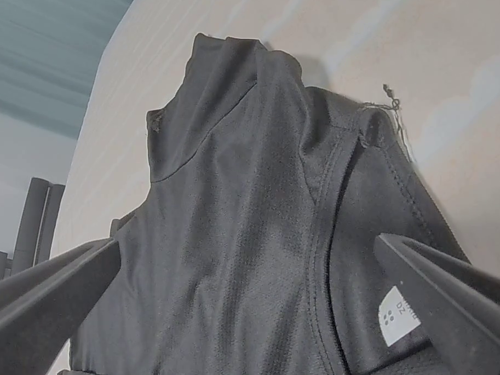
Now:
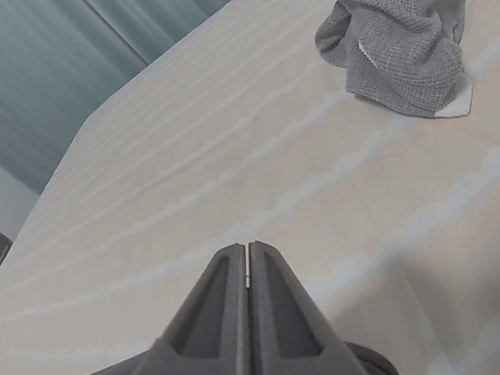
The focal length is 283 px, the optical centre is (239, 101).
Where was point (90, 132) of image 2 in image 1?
[108, 58]
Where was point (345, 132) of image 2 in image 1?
out of view
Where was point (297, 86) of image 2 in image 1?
out of view
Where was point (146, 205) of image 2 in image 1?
[153, 70]
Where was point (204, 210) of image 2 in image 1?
[187, 47]
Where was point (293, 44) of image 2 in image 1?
out of view
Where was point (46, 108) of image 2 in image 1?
[66, 57]
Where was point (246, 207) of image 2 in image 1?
[211, 29]
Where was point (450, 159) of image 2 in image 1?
out of view
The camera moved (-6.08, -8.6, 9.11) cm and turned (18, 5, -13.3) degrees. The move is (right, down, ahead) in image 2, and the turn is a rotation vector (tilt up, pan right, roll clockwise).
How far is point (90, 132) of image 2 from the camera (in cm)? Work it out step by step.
Same point in image 1: (108, 58)
Lens distortion: too large to triangulate
Estimated depth ≈ 99.2 cm
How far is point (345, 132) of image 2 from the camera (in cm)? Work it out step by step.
Same point in image 1: out of view, so can't triangulate
Estimated depth ≈ 23.8 cm
